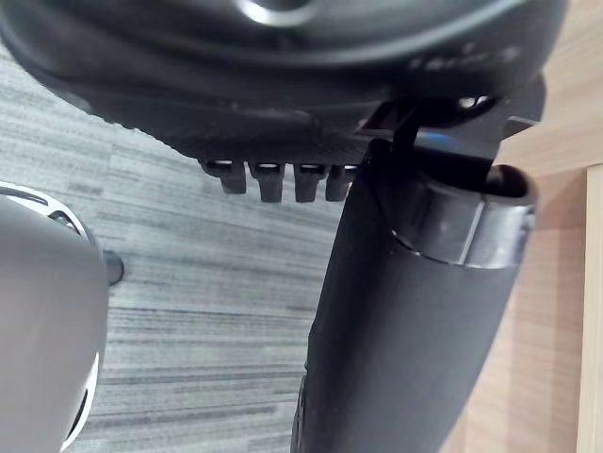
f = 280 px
Is the spot at column 10, row 148 less than 30 cm from the camera? Reply YES or NO. Answer: NO
From where this photo was taken, how far away is the spot at column 223, row 118? Answer: 5.4 cm
Where along the depth axis is the spot at column 197, row 421, counting from the camera? Answer: 55.8 cm
What is the distance between the spot at column 317, row 376 and the spot at column 132, row 115, measured point to point? Answer: 6.5 cm
